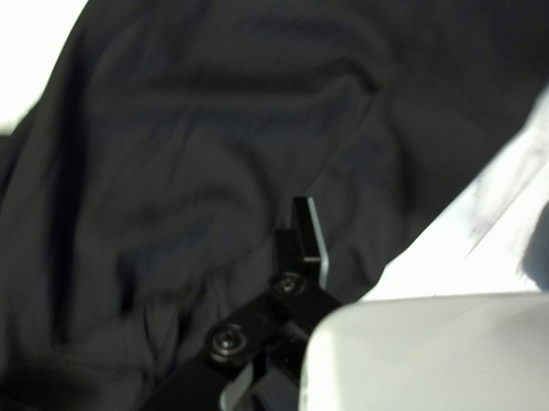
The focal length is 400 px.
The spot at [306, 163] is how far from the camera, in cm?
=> Looks like 28.7 centimeters.
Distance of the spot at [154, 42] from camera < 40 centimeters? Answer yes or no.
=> Yes
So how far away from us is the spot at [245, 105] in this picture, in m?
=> About 0.275 meters.
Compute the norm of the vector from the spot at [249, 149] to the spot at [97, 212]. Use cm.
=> It's about 11.5 centimeters.
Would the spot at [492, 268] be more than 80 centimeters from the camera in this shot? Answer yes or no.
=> No
